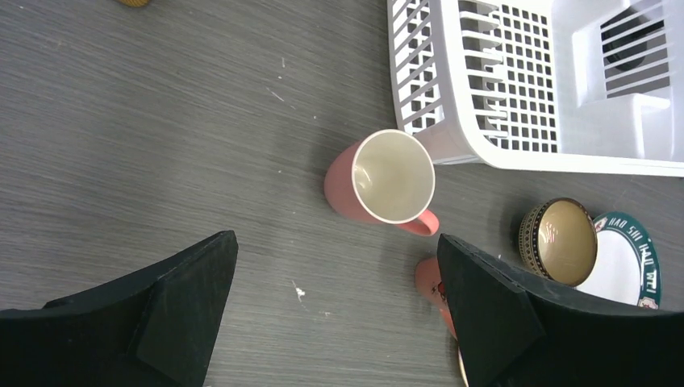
<question>Hand placement for shoving the mug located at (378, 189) toward the gripper: right or left side of it, from the camera's view?</question>
<answer>right</answer>
<question>Which way should the gripper drift, right or left, to bump into the bowl located at (556, 237)?</question>
<answer>right</answer>
